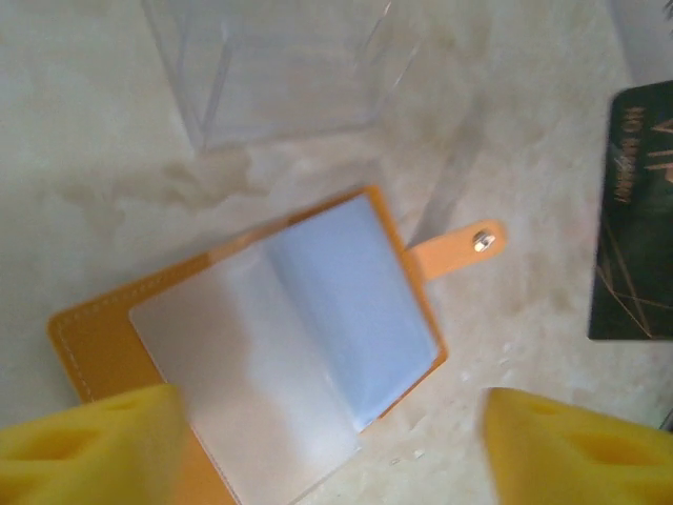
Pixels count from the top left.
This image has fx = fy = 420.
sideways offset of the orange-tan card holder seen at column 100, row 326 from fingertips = Left: 7.7 centimetres.
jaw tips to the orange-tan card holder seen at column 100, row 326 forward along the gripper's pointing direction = 4.2 centimetres.
